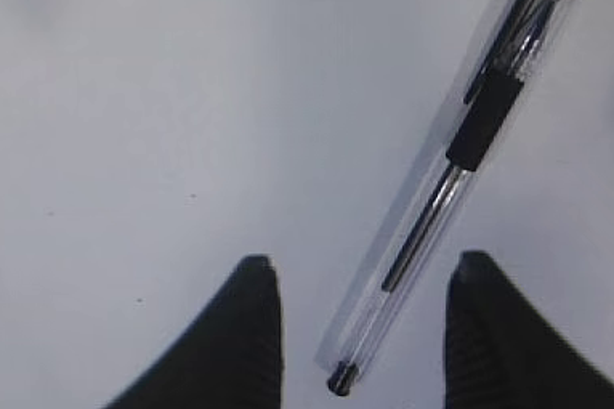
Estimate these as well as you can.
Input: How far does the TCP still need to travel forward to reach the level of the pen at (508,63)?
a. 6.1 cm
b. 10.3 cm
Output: b.
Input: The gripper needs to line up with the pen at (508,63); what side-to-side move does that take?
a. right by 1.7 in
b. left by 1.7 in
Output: a.
